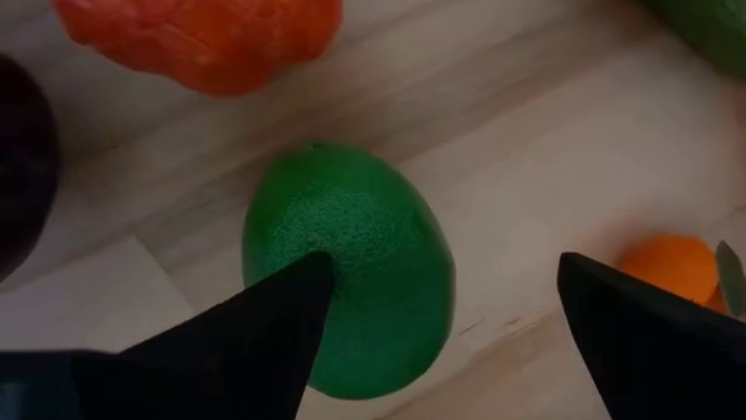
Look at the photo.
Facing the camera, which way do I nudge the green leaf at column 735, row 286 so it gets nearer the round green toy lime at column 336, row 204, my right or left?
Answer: Right.
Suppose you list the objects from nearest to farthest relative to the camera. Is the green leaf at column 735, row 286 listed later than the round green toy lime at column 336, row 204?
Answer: Yes.
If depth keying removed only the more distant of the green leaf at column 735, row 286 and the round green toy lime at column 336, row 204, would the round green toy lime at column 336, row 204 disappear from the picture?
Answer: No.
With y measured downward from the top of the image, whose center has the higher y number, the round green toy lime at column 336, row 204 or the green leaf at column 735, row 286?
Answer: The green leaf.
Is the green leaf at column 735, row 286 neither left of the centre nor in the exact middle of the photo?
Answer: Yes.
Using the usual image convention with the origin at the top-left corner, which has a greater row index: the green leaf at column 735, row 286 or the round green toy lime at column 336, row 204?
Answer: The green leaf.
